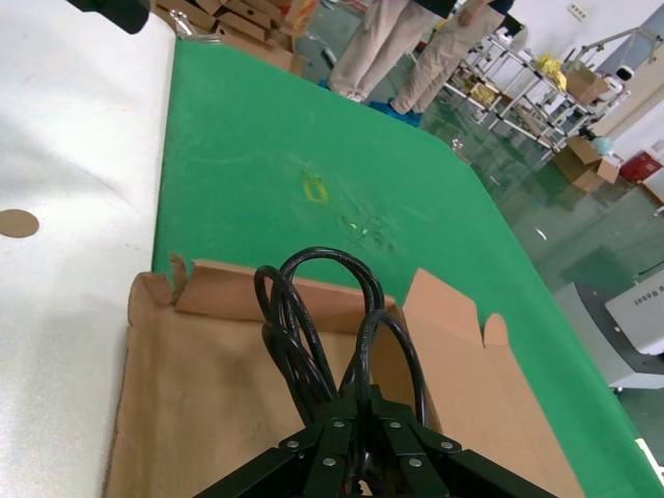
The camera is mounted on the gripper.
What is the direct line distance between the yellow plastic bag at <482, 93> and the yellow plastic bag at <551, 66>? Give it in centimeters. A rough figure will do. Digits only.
65
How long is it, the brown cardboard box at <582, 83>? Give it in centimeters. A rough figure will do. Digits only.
41
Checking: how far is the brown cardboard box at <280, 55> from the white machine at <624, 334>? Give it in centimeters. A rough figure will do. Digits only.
205
